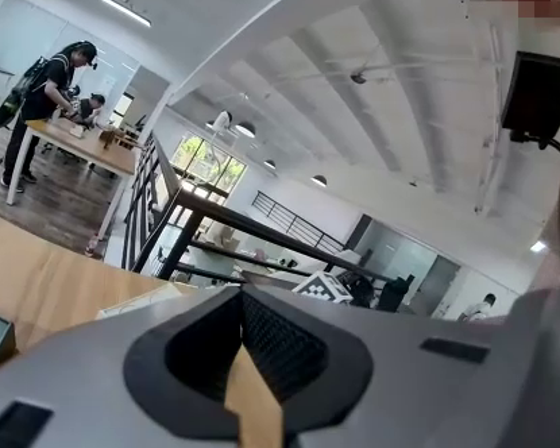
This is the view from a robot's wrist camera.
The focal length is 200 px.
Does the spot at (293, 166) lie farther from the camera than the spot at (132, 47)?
yes
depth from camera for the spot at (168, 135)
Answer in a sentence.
Its depth is about 17.3 feet.
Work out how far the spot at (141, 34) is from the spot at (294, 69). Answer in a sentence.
That's roughly 11.3 feet.
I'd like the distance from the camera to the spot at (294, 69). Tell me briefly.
Approximately 10.8 feet.
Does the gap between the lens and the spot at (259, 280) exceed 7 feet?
no
